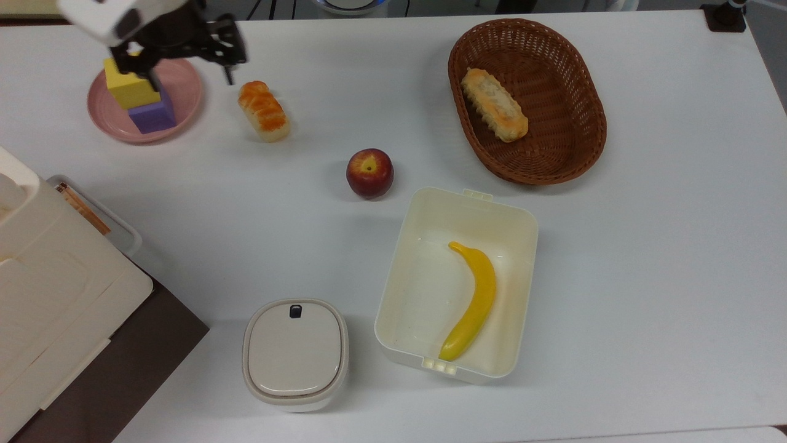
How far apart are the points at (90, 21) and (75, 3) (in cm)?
2.3
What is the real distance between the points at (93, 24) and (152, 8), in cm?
5.5
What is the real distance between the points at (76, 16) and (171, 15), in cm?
8.7
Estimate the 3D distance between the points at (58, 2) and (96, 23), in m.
0.046
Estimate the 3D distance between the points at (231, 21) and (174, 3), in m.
0.094
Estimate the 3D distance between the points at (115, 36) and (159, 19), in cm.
5.7
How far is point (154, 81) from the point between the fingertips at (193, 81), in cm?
4.9
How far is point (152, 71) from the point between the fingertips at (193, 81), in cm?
5.1
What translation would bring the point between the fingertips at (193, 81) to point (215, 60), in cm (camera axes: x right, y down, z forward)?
4.4, -1.3, -4.9
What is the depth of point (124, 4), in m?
0.500
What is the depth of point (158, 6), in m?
0.527
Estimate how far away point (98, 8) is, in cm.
50.0
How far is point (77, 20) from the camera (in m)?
0.505
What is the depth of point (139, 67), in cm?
65.3
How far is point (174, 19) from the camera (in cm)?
56.3
